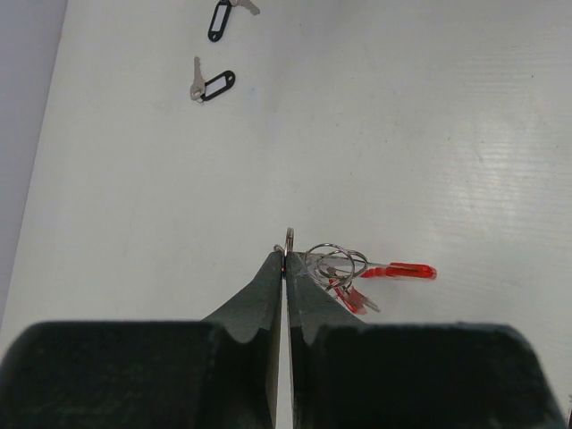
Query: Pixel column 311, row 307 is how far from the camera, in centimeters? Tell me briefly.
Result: Close to 8.8 cm.
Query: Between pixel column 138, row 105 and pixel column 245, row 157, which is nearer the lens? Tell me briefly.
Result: Going with pixel column 245, row 157.
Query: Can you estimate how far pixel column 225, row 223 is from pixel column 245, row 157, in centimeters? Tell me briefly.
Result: Best guess: 7.1 cm.
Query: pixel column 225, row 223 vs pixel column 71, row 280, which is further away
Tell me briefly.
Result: It's pixel column 71, row 280.
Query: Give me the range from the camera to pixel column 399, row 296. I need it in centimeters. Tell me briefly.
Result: 27.6 cm from the camera.
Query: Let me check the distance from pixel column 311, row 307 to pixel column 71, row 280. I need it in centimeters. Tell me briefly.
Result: Roughly 49.5 cm.
